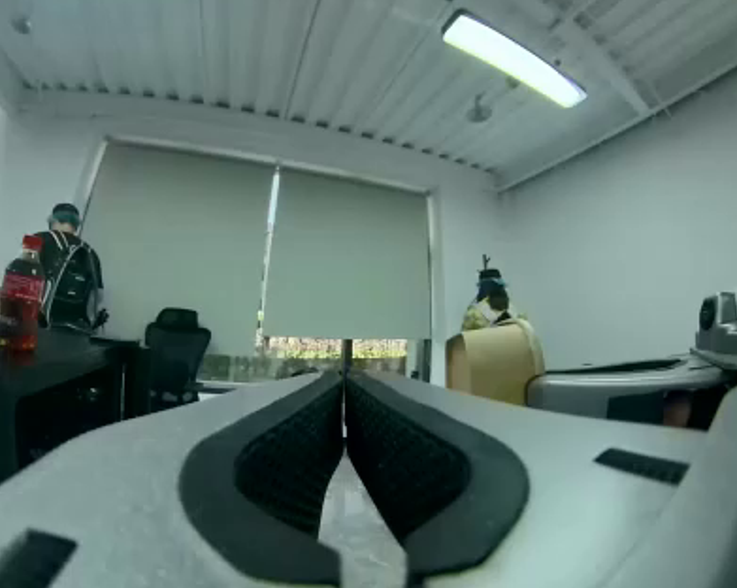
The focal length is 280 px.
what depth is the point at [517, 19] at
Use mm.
1175 mm
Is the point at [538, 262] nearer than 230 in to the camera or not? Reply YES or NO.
YES
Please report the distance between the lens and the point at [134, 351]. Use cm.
46.3 cm
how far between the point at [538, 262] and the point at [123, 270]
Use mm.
4133 mm
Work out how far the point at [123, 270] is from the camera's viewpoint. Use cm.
185.9 cm
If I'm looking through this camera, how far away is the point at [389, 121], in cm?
231.7 cm
